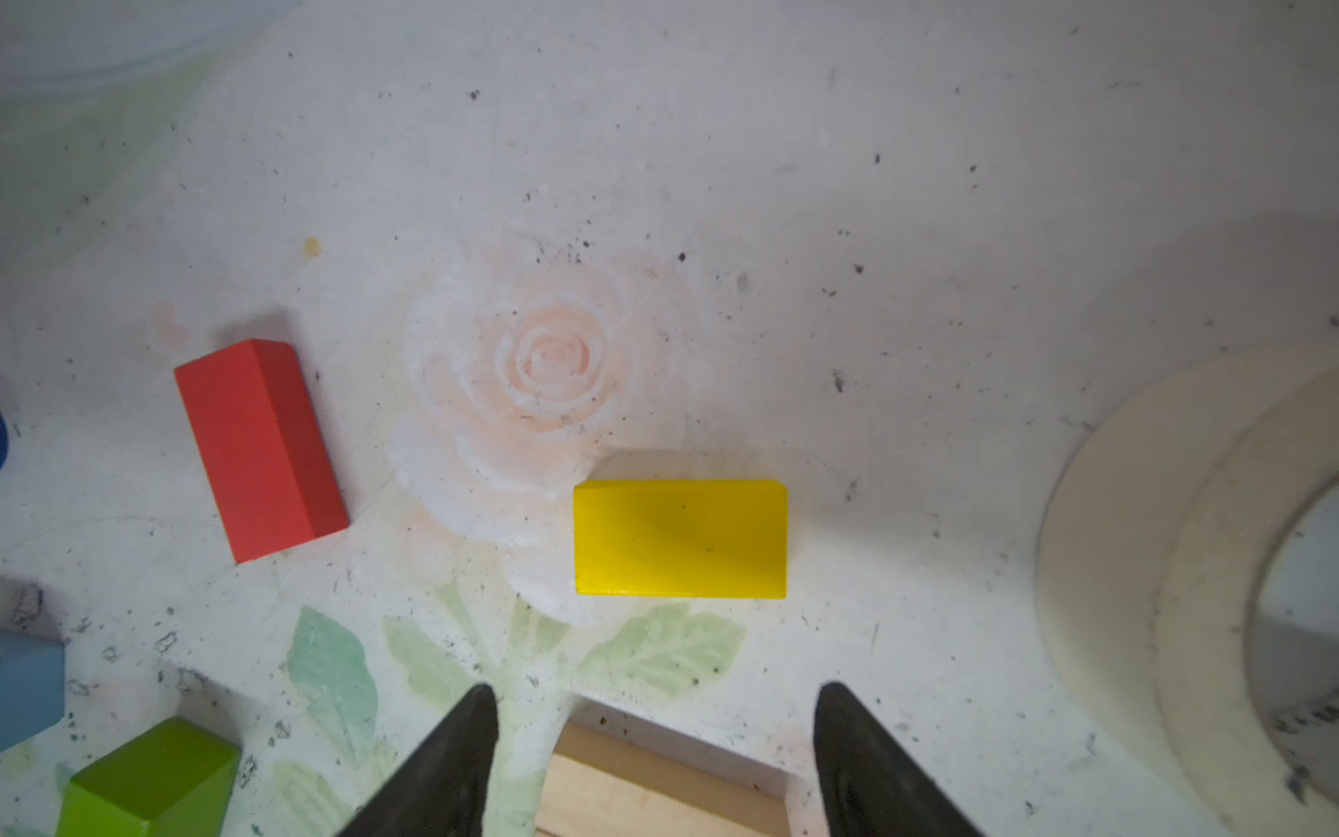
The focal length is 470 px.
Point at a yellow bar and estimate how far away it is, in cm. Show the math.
Position in the image: (681, 538)
Edge pixels: (574, 539), (787, 539)
Size in the image = 787 − 574 = 213 px
Actual size ≈ 6.0 cm
Distance = focal length × actual size / size in the image = 470 × 6.0 / 213 = 13.2 cm
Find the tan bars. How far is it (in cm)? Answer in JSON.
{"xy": [653, 789], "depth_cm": 14.1}
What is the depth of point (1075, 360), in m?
0.13
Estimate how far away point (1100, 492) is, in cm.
12.2
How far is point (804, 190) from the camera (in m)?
0.14
